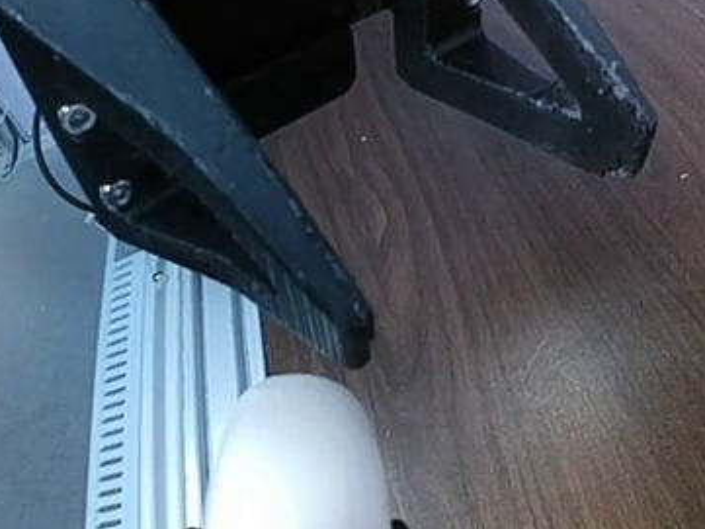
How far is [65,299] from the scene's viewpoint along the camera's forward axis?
20.01 inches

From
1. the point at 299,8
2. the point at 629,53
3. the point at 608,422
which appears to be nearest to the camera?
the point at 299,8

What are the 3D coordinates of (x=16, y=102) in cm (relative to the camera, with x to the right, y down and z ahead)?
(-39.4, -18.7, 69.3)

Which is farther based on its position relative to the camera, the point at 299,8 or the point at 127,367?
the point at 127,367

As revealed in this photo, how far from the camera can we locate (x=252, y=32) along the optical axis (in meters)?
0.132

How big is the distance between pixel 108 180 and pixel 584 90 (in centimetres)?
8.8

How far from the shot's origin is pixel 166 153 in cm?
8.7

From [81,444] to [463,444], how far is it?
9.77 inches

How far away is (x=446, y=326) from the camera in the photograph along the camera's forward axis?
38.1 centimetres

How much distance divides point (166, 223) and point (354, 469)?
6.3cm

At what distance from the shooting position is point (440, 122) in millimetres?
499

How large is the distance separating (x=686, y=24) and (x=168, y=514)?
52.1cm

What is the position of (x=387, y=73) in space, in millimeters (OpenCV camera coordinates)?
(32, -166, 563)

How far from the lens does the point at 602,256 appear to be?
37.4 cm

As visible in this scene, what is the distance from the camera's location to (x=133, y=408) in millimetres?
413

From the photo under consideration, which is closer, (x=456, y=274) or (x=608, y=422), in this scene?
(x=608, y=422)

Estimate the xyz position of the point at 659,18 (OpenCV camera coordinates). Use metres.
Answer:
(0.262, -0.198, 0.489)

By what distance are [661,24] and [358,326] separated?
1.703 feet

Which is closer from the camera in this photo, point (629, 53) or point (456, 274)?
point (456, 274)

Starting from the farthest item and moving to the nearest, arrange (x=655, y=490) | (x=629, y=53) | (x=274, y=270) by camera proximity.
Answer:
(x=629, y=53), (x=655, y=490), (x=274, y=270)

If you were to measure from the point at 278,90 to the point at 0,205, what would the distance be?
62.2cm

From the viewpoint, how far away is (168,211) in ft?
0.395

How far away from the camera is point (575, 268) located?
0.375 meters
